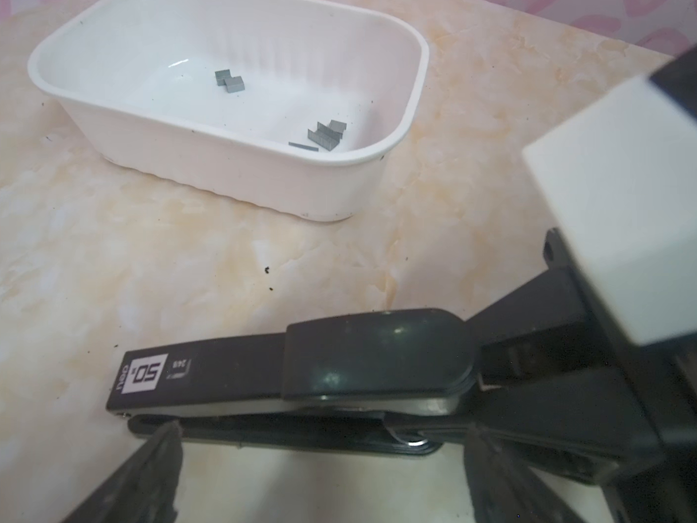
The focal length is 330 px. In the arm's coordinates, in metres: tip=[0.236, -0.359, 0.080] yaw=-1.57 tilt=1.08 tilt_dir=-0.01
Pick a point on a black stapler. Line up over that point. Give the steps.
Black stapler: at (320, 372)
Where the gripper would land: (313, 467)
Gap right in the image ~ 0.002 m
Gap up in the image ~ 0.020 m
Image right, in the arm's axes = (cos(yaw), sin(yaw)) = (cos(-1.57), sin(-1.57)) = (0.001, -1.000)
Image up, in the arm's axes = (-sin(yaw), cos(yaw)) = (1.000, 0.001)
Move = gap right * image right + gap up * image up = 0.002 * (0.001, -1.000) + 0.020 * (1.000, 0.001) = (0.020, -0.002) m
New position = tip + move = (0.236, -0.359) + (0.020, -0.002) = (0.256, -0.361) m
Length of the move = sqrt(0.020**2 + (-0.002)**2) = 0.02010 m
Lined up before the move (within 0.02 m)? 0.02010 >= 0.02, so no
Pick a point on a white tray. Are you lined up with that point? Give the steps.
White tray: at (218, 172)
Where the gripper would land: (313, 467)
Gap right in the image ~ -0.061 m
Gap up in the image ~ 0.146 m
Image right, in the arm's axes = (cos(yaw), sin(yaw)) = (cos(-1.57), sin(-1.57)) = (0.001, -1.000)
Image up, in the arm's axes = (-sin(yaw), cos(yaw)) = (1.000, 0.001)
Move = gap right * image right + gap up * image up = -0.061 * (0.001, -1.000) + 0.146 * (1.000, 0.001) = (0.146, 0.061) m
New position = tip + move = (0.236, -0.359) + (0.146, 0.061) = (0.382, -0.298) m
Length of the move = sqrt(0.146**2 + 0.061**2) = 0.158 m
Lined up (within 0.02 m)? 0.158 >= 0.02, so no
